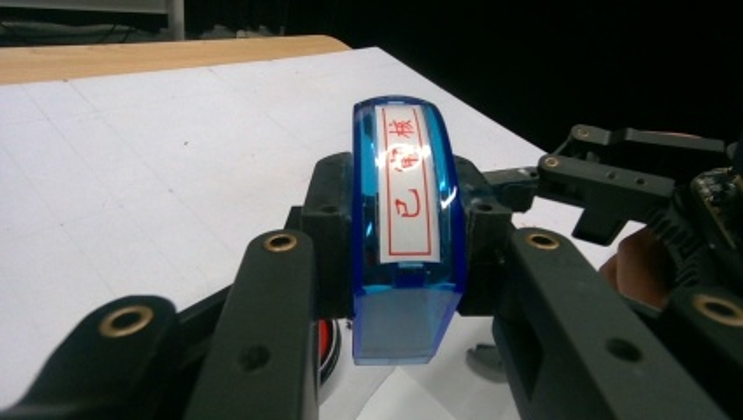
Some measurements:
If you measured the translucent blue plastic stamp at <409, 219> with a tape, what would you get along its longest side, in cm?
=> About 7.7 cm
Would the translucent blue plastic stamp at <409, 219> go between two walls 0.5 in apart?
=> No
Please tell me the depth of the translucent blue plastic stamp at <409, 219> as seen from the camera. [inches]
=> About 3.4 in
